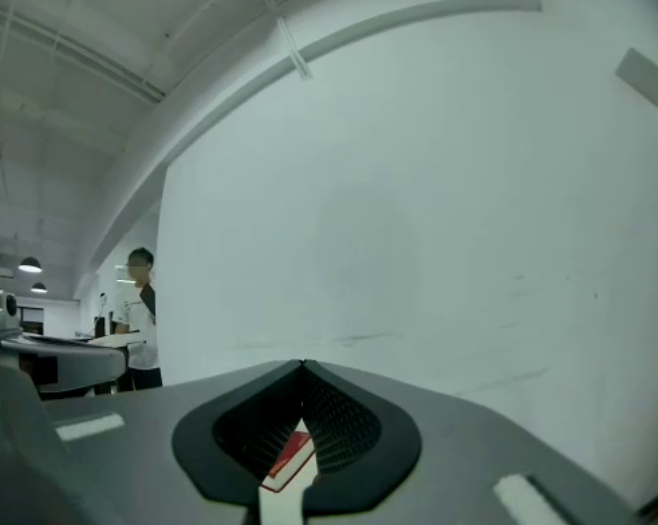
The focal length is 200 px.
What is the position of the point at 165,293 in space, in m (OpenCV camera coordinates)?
(-0.765, 0.149, 0.767)

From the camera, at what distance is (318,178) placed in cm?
54.4

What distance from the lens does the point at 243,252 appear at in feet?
1.987

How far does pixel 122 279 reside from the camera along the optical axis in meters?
2.834

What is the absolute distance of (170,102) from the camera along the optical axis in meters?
1.206

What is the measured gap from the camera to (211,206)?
2.340 feet

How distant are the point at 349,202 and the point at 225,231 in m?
0.445

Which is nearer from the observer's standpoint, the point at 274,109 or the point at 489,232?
the point at 489,232

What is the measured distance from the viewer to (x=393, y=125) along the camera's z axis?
0.486m

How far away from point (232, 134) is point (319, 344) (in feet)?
3.017

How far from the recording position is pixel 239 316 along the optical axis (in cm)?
57.5

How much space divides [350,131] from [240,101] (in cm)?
68.1

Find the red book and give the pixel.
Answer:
[292,457]

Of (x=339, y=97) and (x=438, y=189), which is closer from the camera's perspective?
(x=438, y=189)

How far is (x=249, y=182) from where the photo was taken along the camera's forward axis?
64.8cm

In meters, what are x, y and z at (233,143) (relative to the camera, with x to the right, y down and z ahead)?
(-0.396, -0.512, 0.732)

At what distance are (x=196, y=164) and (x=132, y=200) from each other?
0.964 metres

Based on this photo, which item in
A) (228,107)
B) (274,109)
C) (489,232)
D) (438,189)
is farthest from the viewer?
(228,107)
